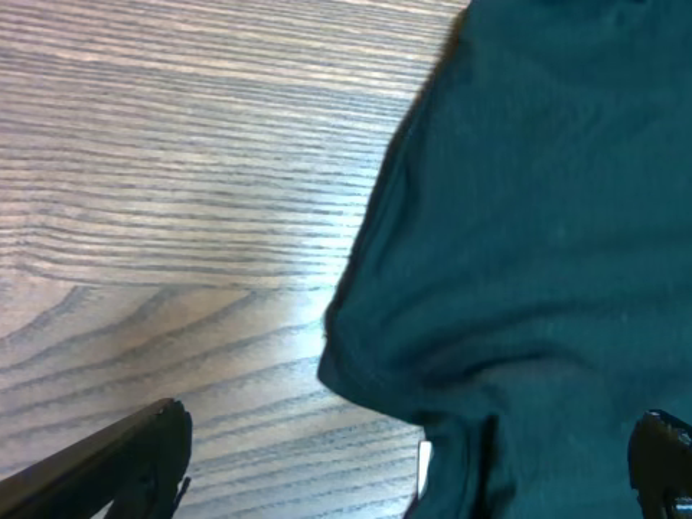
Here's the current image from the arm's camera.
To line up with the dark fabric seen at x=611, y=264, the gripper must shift right.
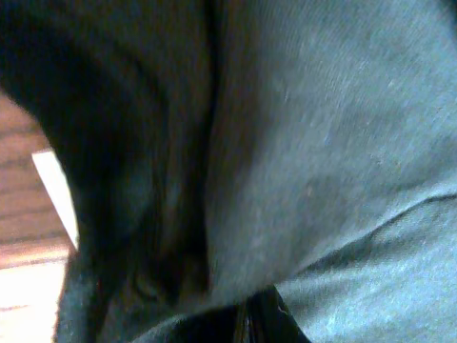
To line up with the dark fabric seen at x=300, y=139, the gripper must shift right.
